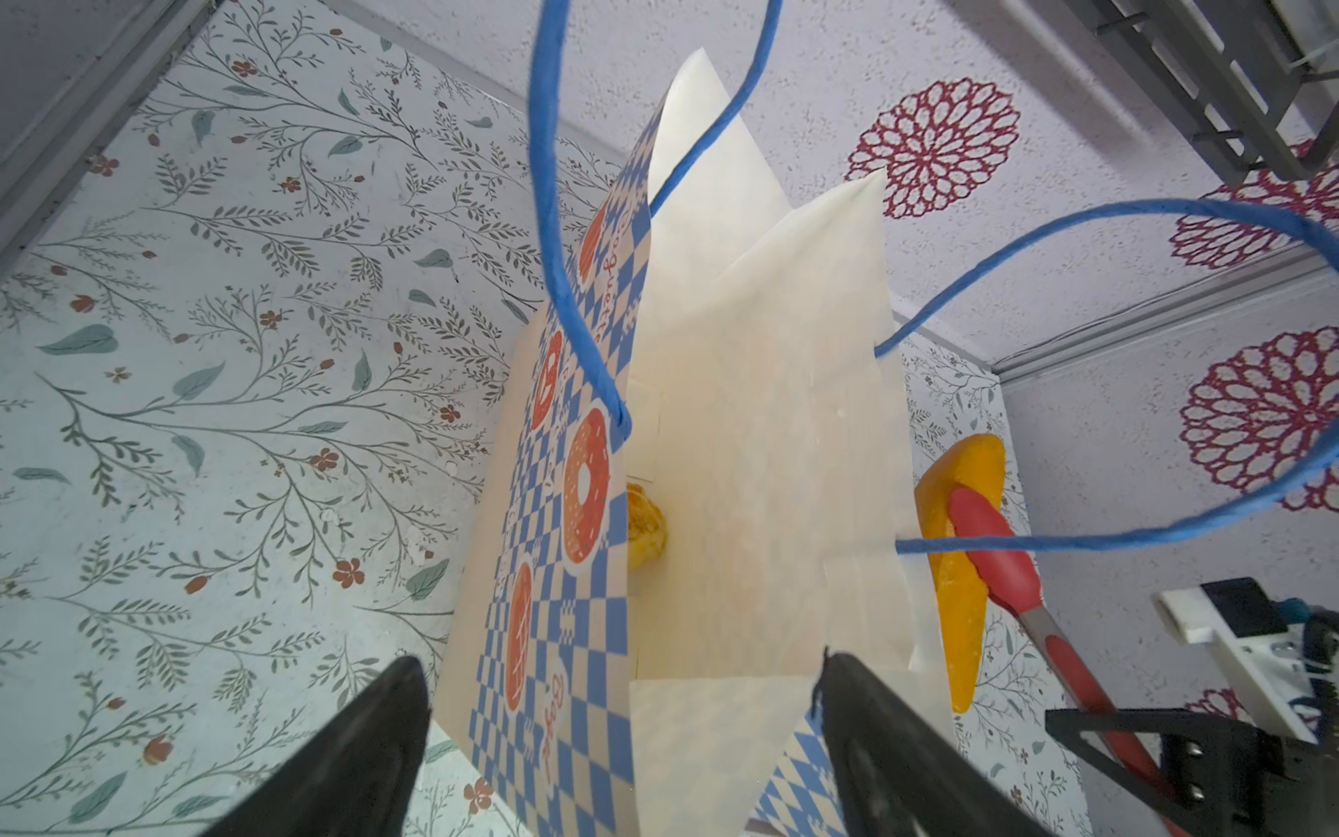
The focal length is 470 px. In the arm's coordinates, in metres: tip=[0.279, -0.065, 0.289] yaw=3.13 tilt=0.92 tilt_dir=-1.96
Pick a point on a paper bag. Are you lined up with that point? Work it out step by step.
Paper bag: at (625, 692)
Where the gripper would land if lowered vertically: (550, 662)
Offset right in the image ≈ 0.006 m
Offset up in the image ≈ -0.003 m
Image right, in the arm's axes = (cos(yaw), sin(yaw)) = (cos(3.13), sin(3.13)) = (-1.000, 0.012)
Image up, in the arm's axes = (-sin(yaw), cos(yaw)) = (-0.012, -1.000)
Move = offset right · image right + offset up · image up = 0.006 · (-1.000, 0.012) + (-0.003) · (-0.012, -1.000) = (-0.006, 0.003) m
Goal = tip + move = (0.279, -0.065) + (-0.006, 0.003) = (0.273, -0.062) m
Distance to move = √((-0.006)² + 0.003²) = 0.007 m
Lined up (within 0.02 m)? 0.007 < 0.02, so yes
